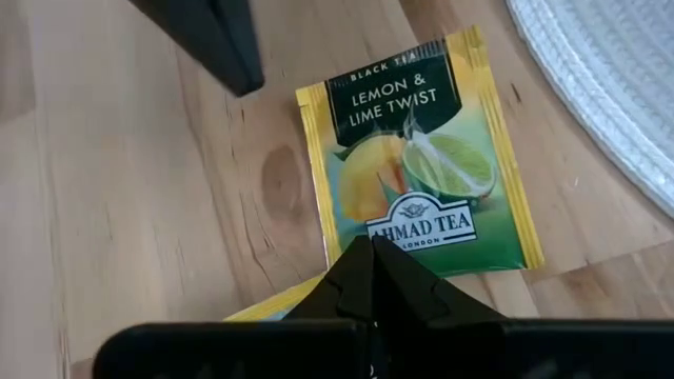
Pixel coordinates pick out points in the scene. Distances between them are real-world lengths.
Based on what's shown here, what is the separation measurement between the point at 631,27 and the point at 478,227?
78 mm

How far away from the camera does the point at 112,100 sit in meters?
0.158

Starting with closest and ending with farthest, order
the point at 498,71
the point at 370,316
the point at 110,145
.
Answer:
the point at 370,316, the point at 498,71, the point at 110,145

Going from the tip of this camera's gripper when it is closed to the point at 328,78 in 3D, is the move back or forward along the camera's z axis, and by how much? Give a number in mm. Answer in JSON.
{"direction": "forward", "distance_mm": 21}

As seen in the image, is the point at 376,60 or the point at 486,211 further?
the point at 376,60

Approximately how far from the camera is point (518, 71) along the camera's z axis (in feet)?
0.367

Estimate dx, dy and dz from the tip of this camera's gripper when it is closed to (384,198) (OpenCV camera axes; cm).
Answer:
(0.3, -1.6, 0.2)

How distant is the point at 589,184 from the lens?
0.101 meters

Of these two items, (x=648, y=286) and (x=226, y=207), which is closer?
(x=648, y=286)

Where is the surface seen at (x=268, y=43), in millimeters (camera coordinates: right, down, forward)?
(-31, -61, 140)

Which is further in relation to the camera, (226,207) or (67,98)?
(67,98)

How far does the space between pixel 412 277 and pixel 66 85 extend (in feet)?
0.628

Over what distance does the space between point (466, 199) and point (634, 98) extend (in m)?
0.058

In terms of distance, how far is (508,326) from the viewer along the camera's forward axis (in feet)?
0.114

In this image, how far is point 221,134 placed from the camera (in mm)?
139

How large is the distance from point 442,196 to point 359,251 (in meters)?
0.034

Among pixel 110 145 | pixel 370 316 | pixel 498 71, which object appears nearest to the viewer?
pixel 370 316

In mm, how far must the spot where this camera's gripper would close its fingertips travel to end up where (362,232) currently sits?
7

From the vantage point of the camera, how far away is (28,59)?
17.8 centimetres

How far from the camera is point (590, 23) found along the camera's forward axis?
0.107 m

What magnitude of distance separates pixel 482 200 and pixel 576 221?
2.8 cm

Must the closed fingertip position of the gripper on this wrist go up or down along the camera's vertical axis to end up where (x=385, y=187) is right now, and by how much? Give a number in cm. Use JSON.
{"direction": "up", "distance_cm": 1.9}

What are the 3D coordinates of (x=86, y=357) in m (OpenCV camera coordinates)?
(-0.105, 0.068, 0.138)

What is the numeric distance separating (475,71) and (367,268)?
0.076 metres

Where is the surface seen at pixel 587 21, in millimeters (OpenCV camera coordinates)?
(78, -54, 108)

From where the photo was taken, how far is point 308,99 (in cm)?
12.7

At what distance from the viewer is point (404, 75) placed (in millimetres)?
116
